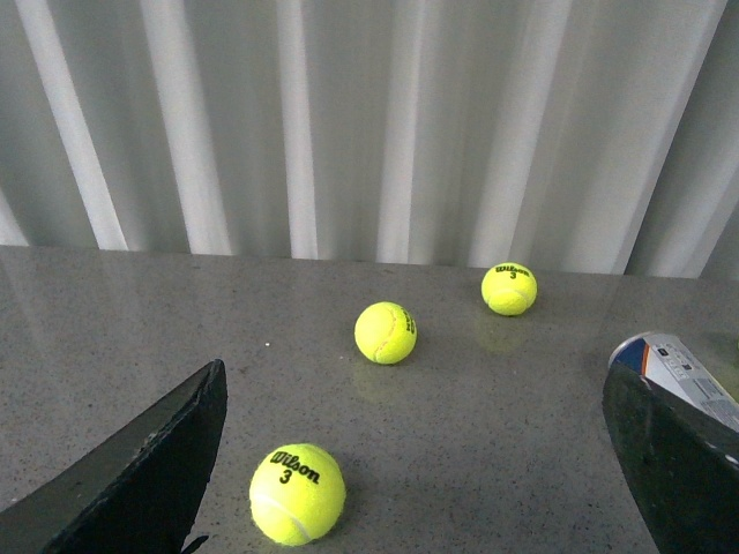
the ball at (298, 493) gripper-relative location: Left: 0.056 meters; down: 0.205 meters; forward: 0.118 meters.
